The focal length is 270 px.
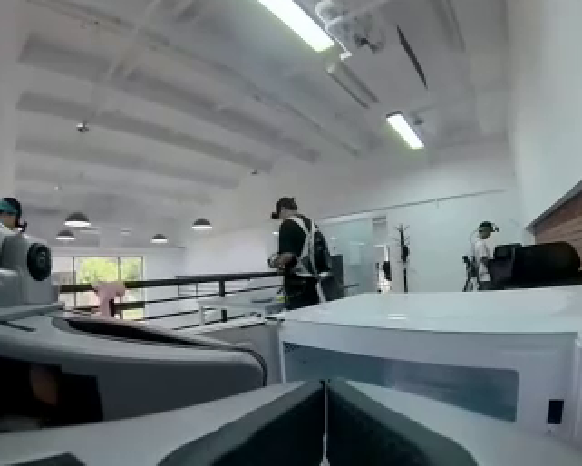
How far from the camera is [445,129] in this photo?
3905 mm

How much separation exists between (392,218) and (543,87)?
11.894 feet

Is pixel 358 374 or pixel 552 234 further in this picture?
pixel 552 234

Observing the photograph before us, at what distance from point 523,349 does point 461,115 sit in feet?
14.472

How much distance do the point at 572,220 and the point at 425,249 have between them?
2.977 metres

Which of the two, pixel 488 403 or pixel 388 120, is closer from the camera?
pixel 488 403

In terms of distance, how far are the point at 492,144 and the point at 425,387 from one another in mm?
4935

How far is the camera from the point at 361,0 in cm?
150.4

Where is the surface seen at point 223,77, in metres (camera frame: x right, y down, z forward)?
(-0.842, -1.881, 3.074)

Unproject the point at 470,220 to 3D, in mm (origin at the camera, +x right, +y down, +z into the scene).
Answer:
(2981, -237, 3968)

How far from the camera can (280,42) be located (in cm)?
264.1

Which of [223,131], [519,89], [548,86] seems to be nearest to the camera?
[548,86]

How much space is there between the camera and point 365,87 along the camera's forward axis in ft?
8.416

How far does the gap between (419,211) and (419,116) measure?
1.759 m

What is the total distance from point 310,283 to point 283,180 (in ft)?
13.366

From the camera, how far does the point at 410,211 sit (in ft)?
15.176

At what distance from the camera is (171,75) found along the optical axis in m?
3.175

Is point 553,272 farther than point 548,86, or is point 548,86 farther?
point 548,86

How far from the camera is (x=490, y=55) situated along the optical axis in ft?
6.968

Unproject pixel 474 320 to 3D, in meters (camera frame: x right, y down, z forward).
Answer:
(0.177, 0.085, 0.222)

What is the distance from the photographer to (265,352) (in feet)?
1.131

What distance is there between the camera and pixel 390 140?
16.045 feet

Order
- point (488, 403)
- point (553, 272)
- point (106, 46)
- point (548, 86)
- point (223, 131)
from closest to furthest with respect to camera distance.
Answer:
point (488, 403) < point (553, 272) < point (548, 86) < point (106, 46) < point (223, 131)
